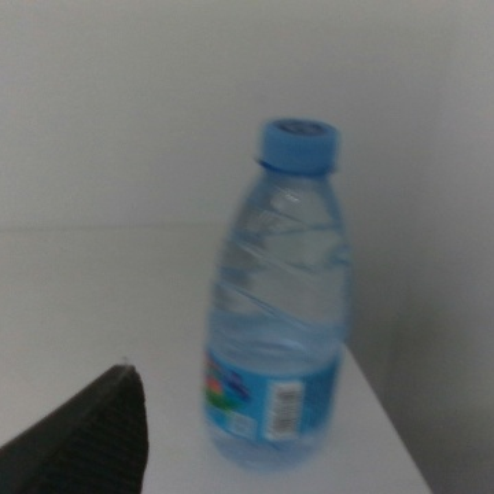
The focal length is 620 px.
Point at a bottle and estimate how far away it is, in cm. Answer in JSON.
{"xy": [279, 323], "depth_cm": 26.7}
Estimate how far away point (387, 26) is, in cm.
51.3
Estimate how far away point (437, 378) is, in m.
0.58
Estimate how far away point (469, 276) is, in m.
0.52
